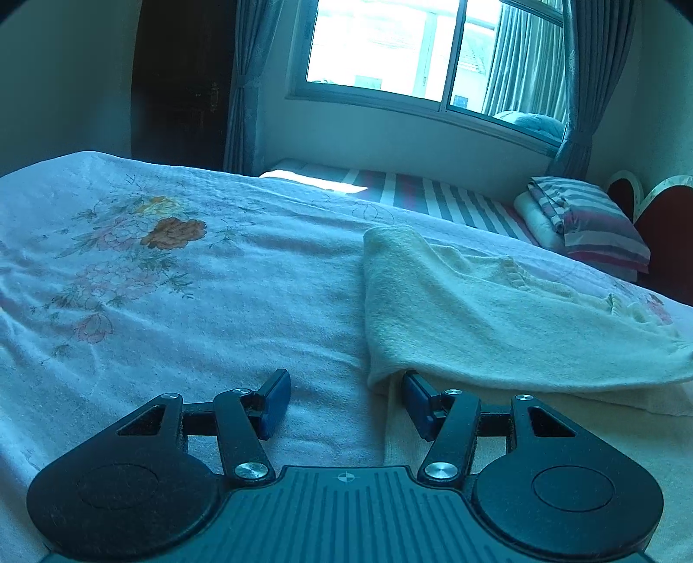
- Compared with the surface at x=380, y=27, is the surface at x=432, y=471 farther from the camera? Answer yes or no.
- no
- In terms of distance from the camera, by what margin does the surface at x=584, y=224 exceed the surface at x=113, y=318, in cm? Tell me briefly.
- Approximately 83.0 cm.
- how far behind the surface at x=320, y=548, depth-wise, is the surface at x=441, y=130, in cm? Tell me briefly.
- The gap is 150.7 cm.
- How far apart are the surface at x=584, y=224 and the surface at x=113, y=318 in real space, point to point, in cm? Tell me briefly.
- Just about 144.6 cm.
